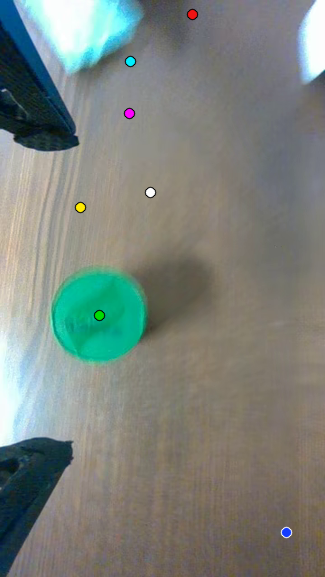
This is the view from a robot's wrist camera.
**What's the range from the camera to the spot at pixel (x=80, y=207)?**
Around 29.4 cm

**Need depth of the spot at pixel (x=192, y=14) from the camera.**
Around 33.0 cm

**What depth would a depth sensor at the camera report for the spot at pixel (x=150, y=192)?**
Around 30.3 cm

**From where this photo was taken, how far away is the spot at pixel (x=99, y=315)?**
Around 20.4 cm

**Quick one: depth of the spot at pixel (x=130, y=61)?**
Around 31.7 cm

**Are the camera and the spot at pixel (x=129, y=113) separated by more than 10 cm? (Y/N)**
Y

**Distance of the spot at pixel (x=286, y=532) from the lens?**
Around 27.8 cm

